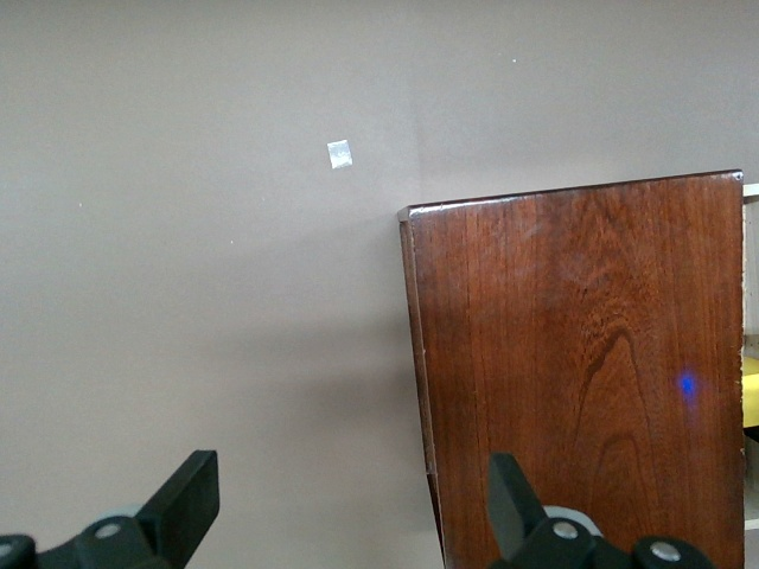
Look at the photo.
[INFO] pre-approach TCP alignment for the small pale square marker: 4 centimeters left and 18 centimeters up
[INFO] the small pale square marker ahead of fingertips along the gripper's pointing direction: 39 centimeters
